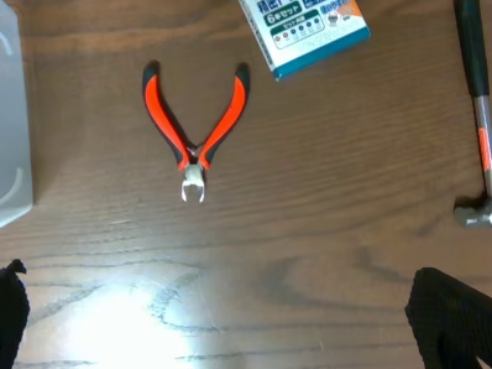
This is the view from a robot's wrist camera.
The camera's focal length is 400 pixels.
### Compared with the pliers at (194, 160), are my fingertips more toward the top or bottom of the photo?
Bottom.

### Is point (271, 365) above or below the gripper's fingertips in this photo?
Below.

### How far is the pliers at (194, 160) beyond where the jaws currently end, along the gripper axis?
213 mm.

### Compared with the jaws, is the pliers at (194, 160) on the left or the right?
Left.

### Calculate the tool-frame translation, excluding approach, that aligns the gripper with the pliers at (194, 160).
17 mm to the left, then 64 mm down.

